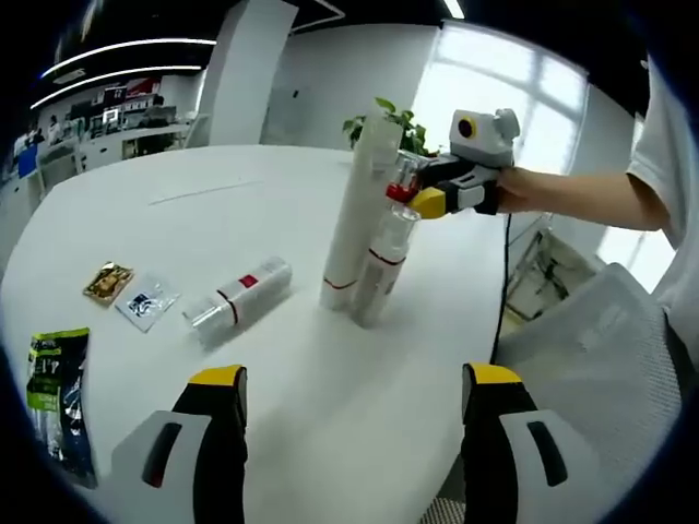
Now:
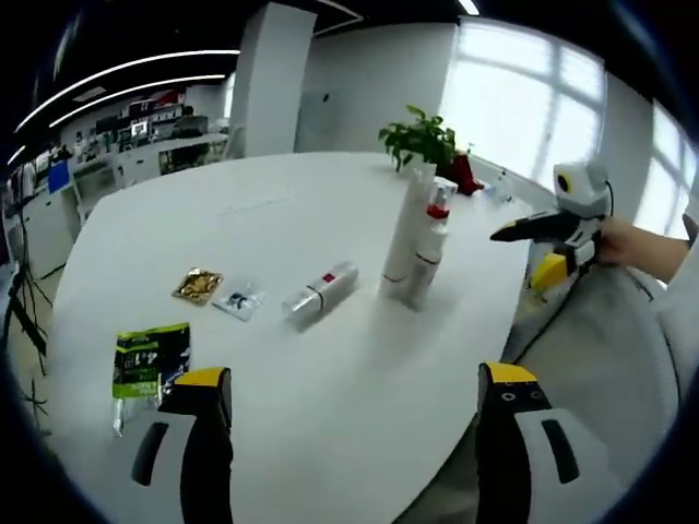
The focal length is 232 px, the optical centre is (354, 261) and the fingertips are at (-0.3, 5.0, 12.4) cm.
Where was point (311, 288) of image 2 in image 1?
[223, 294]
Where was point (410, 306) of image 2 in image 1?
[359, 321]
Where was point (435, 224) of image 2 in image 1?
[398, 208]
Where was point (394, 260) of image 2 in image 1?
[339, 258]
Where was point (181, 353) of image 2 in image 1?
[79, 365]
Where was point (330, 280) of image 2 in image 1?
[250, 284]
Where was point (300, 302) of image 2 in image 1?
[206, 314]
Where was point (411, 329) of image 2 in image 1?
[359, 351]
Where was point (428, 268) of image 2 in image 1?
[386, 270]
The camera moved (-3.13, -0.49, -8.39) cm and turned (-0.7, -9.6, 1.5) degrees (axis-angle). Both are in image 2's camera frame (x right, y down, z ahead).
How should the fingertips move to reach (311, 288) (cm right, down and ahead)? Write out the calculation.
In image 1: (223, 294)
Lens distortion: too large to triangulate
Depth ~ 27.8 cm
Right of the camera = (x - centre x) * depth / focal length = (311 - 354) * 27.8 / 232 = -5.2 cm
Down from the camera = (y - centre y) * depth / focal length = (288 - 261) * 27.8 / 232 = 3.2 cm
From the fingertips = (right, down, depth) - fingertips = (-5.2, 3.2, 27.8) - (-0.3, 5.0, 12.4) = (-4.9, -1.8, 15.4) cm
Between the fingers? no
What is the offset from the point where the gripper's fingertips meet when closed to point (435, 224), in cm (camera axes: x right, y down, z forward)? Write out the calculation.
In image 1: (398, 208)
Lens distortion: small
Without the rotation = (398, 208) rotated by (0.7, 9.6, -1.5) degrees = (439, 201)
Shift in y = 201 - 224 = -23 px
Pixels from centre = 201 - 261 = -60 px
Depth = (focal length * move down - pixels from centre * move ahead) / shift = (232 * (-0.49) - (-60) * (-8.39)) / (-23) = (-113.68 - 503.4) / (-23) = -617.08 / (-23) = 26.8 cm
Right of the camera ~ 9.8 cm
Down from the camera ~ -4.6 cm
From the fingertips = (right, down, depth) - fingertips = (9.8, -4.6, 26.8) - (-0.3, 5.0, 12.4) = (10.1, -9.6, 14.4) cm
Between the fingers? no
